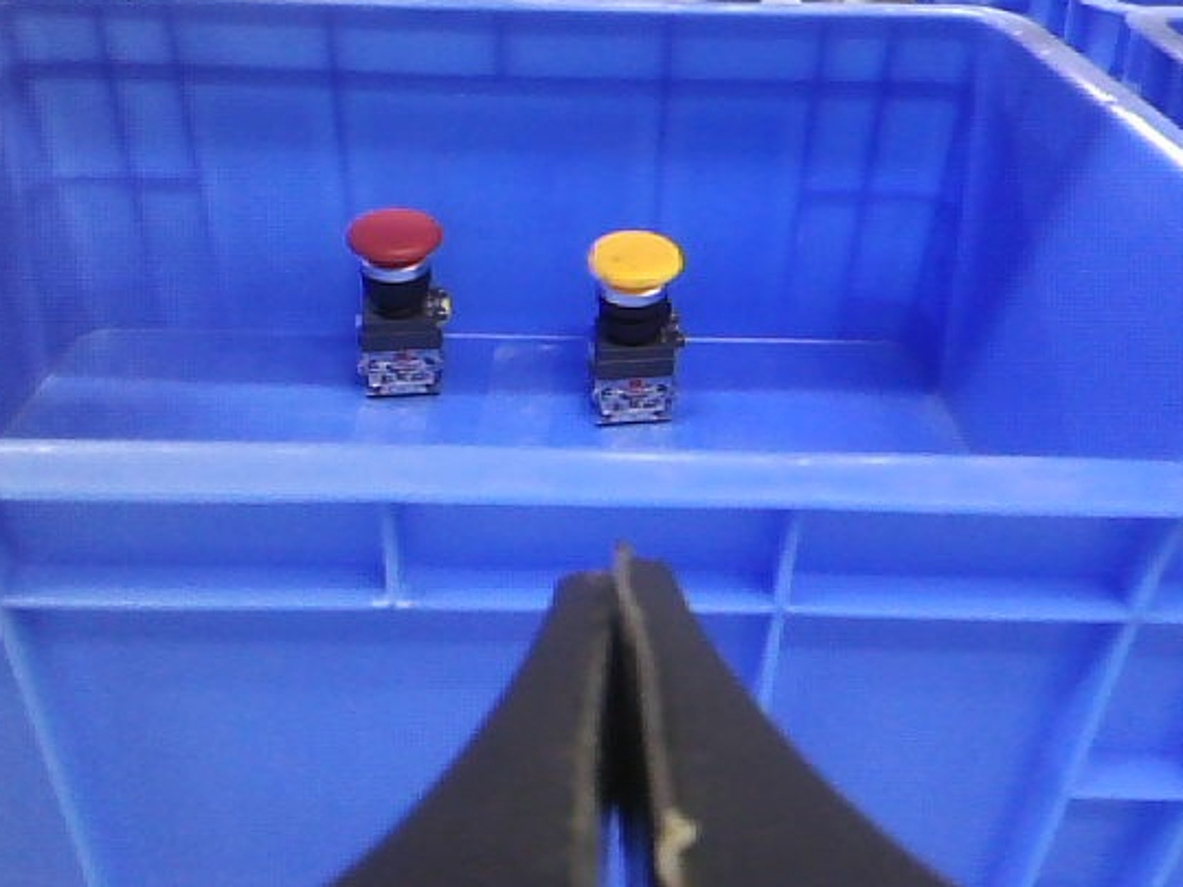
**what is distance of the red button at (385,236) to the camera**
around 44.6 cm

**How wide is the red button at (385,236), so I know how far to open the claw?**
around 3.8 cm

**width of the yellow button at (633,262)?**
around 3.8 cm

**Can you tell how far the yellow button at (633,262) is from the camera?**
around 43.4 cm

